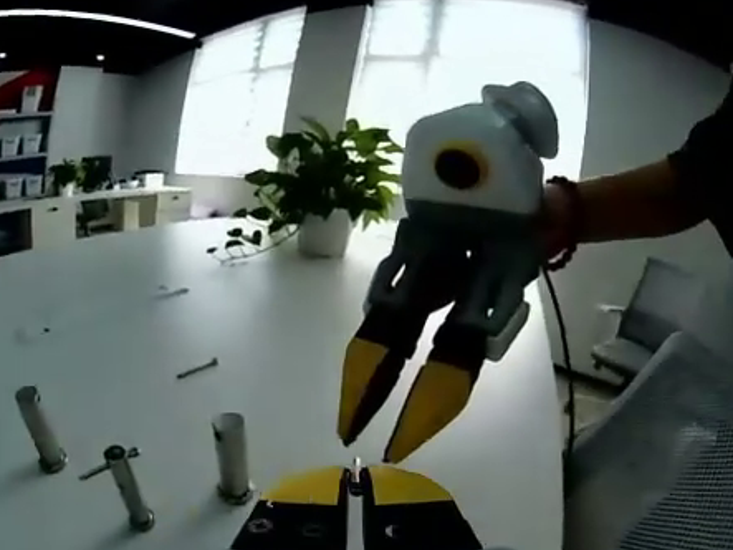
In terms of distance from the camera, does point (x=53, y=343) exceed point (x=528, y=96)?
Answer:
Yes.
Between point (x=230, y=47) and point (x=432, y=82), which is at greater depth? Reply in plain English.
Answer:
That's point (x=230, y=47).
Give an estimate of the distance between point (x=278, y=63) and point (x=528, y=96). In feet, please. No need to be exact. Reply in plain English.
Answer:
Approximately 12 ft.
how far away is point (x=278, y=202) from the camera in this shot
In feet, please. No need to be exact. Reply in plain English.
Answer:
Looks like 3 ft.
